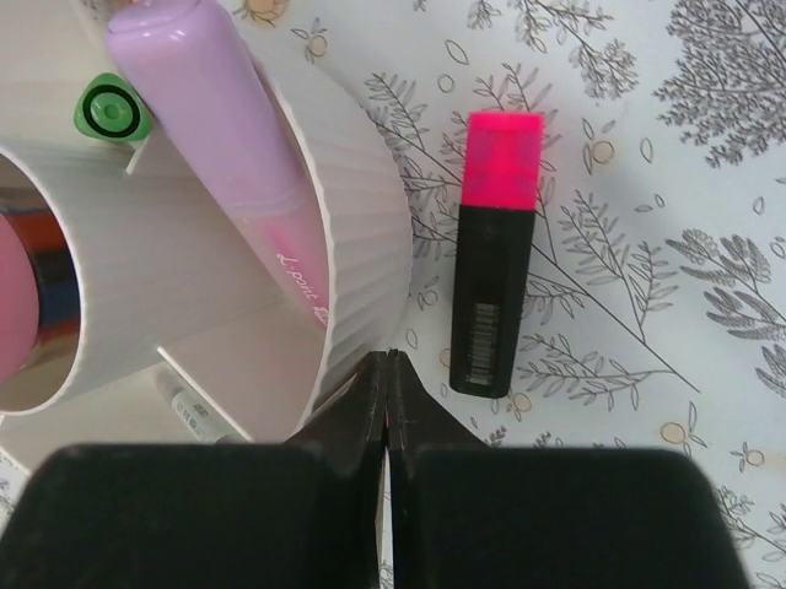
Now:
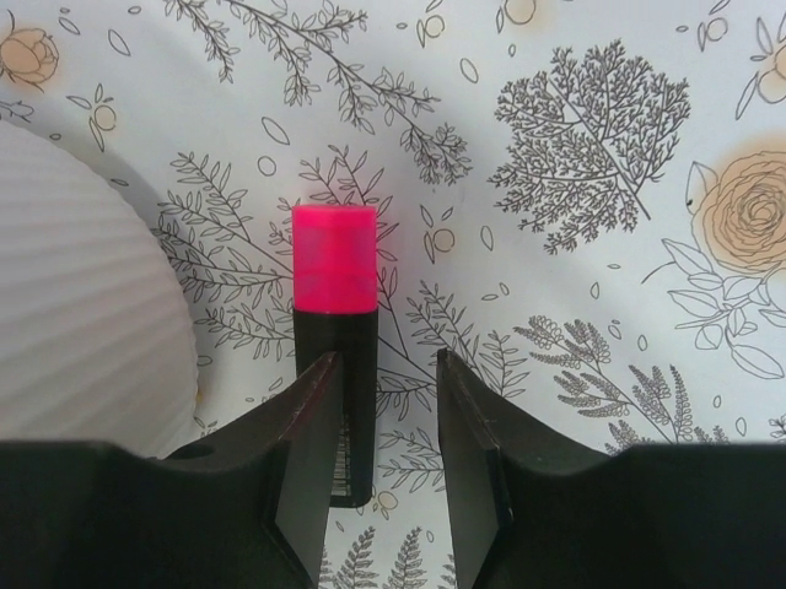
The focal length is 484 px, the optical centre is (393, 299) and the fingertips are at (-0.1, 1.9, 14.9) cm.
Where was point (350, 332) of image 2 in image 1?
[511, 227]
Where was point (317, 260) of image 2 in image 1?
[487, 161]
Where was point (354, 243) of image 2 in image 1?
[522, 146]
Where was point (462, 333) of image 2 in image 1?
[612, 242]
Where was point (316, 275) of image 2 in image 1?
[484, 174]
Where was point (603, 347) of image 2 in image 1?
[763, 266]
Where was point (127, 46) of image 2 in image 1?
out of view
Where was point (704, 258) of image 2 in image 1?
out of view
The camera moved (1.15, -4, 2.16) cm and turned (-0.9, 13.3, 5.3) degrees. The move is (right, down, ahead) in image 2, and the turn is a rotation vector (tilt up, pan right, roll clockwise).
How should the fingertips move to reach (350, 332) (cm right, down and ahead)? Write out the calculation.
In image 1: (511, 227)
Lens distortion: small
Corrected for the turn = (511, 227) rotated by (0.9, -13.3, -5.3) degrees = (389, 216)
Shift in y = 216 - 332 = -116 px
Pixels from centre = 216 - 299 = -83 px
Depth = (focal length * move down - pixels from centre * move ahead) / shift = (484 * (-4) - (-83) * 2.16) / (-116) = (-1936 - (-179.28)) / (-116) = -1756.72 / (-116) = 15.1 cm
Right of the camera = (x - centre x) * depth / focal length = (350 - 393) * 15.1 / 484 = -1.3 cm
Down from the camera = (y - centre y) * depth / focal length = (332 - 299) * 15.1 / 484 = 1.0 cm
Offset = (right, down, depth) - fingertips = (-1.3, 1.0, 15.1) - (-0.1, 1.9, 14.9) = (-1.2, -0.9, 0.2) cm
Is that point where the fingertips would close? maybe
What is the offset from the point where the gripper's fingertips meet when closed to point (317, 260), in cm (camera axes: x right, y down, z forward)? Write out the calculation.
In image 1: (487, 161)
Lens distortion: small
Corrected for the turn = (487, 161) rotated by (0.9, -13.3, -5.3) degrees = (360, 152)
Shift in y = 152 - 260 = -108 px
Pixels from centre = 152 - 299 = -147 px
Depth = (focal length * move down - pixels from centre * move ahead) / shift = (484 * (-4) - (-147) * 2.16) / (-108) = (-1936 - (-317.52)) / (-108) = -1618.48 / (-108) = 15.0 cm
Right of the camera = (x - centre x) * depth / focal length = (317 - 393) * 15.0 / 484 = -2.4 cm
Down from the camera = (y - centre y) * depth / focal length = (260 - 299) * 15.0 / 484 = -1.2 cm
Offset = (right, down, depth) - fingertips = (-2.4, -1.2, 15.0) - (-0.1, 1.9, 14.9) = (-2.3, -3.1, 0.1) cm
Is that point where the fingertips would close? no
